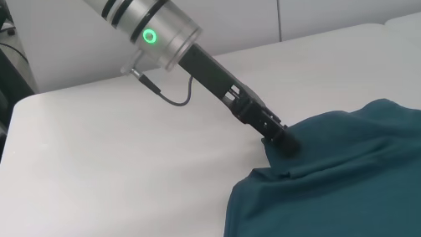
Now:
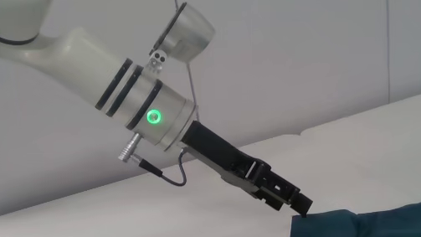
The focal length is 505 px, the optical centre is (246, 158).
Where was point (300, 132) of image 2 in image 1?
[384, 22]
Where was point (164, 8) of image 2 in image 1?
out of view
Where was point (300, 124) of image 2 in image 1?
[385, 13]
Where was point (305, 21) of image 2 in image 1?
out of view
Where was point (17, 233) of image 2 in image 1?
[99, 101]
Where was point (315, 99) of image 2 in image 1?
out of view
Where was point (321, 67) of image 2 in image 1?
out of view
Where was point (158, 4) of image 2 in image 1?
out of view
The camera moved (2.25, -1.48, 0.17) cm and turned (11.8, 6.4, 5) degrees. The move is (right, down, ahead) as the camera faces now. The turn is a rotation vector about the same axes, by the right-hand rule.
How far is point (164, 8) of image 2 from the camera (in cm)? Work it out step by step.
In image 1: out of view, so can't triangulate
Estimated depth ≈ 75.2 cm
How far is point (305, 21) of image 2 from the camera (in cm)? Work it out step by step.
In image 1: out of view, so can't triangulate
Estimated depth ≈ 83.6 cm
